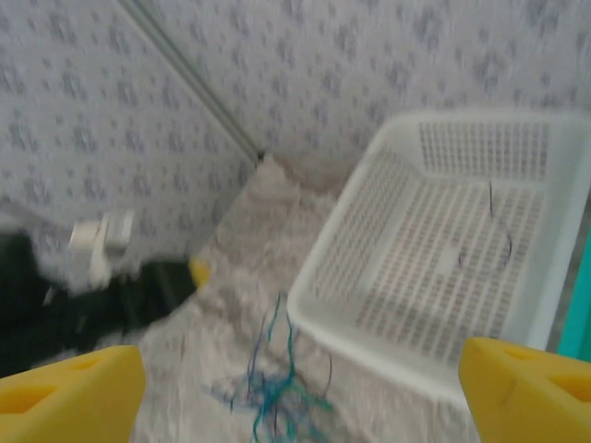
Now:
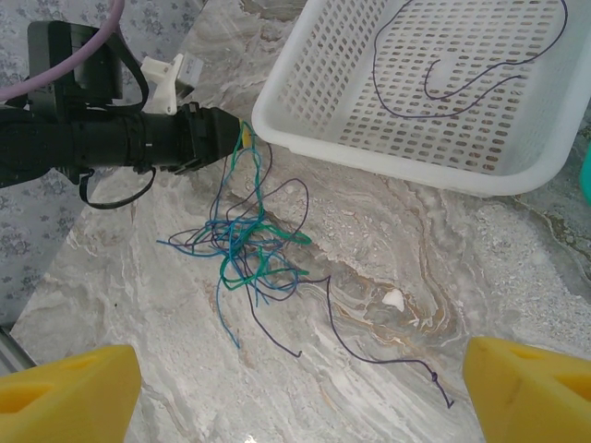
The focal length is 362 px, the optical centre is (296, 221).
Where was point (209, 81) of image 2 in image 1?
[255, 238]
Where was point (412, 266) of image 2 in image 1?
out of view
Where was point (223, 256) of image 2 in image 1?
[256, 410]
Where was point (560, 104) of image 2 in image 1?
[530, 332]
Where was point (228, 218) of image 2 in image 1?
[263, 372]
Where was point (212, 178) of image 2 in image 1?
[252, 330]
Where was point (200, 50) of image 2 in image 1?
[250, 208]
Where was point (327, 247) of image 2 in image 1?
[347, 414]
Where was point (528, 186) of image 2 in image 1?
hidden
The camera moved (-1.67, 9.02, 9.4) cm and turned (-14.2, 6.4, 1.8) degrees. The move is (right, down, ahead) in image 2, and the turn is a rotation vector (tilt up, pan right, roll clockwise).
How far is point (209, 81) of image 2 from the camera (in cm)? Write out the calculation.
Same point in image 1: (255, 238)
Lens distortion: small
With the camera's turn undone = (255, 238) rotated by (14.2, -6.4, -1.8) degrees = (211, 149)
Shift in y = 149 - 81 = 68 px
Pixels from centre = 149 - 221 = -72 px
Depth = (focal length * move down - pixels from centre * move ahead) / shift = (362 * 9.02 - (-72) * 9.4) / 68 = (3265.24 - (-676.8)) / 68 = 3942.04 / 68 = 58.0 cm
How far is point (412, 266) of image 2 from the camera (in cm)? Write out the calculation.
Same point in image 1: out of view, so can't triangulate
Estimated depth ≈ 34.5 cm
